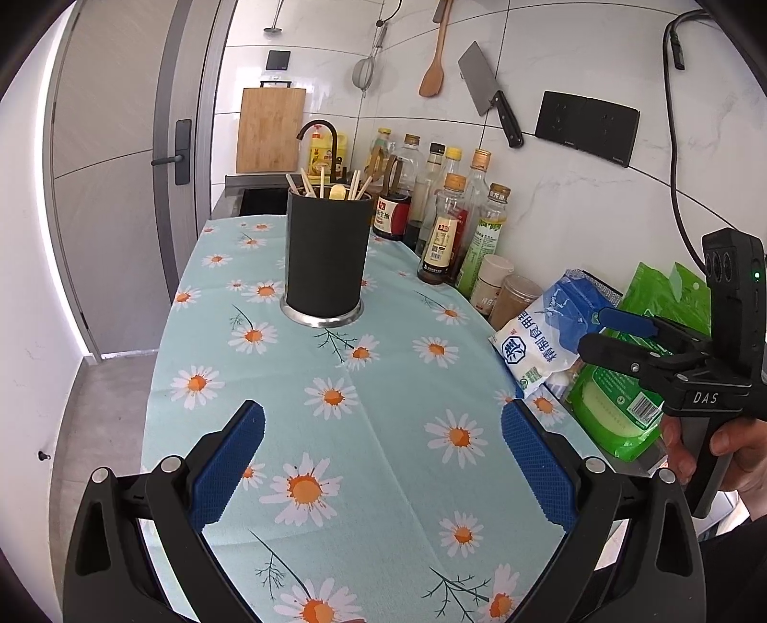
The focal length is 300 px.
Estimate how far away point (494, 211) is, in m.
0.437
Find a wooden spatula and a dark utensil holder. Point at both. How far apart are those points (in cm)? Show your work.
Wooden spatula: pixel (432, 78), depth ≈ 55.6 cm
Dark utensil holder: pixel (326, 243), depth ≈ 32.4 cm
Offset in the image plane ≈ 55.6 cm
Depth offset = 55.6 - 32.4 = 23.2 cm
Straight-line distance = sqrt(offset in the image plane^2 + depth offset^2) = sqrt(55.6^2 + 23.2^2) = 60.2 cm
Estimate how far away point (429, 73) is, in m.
0.561
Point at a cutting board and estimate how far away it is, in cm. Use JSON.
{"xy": [270, 113], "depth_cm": 87.6}
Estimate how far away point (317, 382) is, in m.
0.304
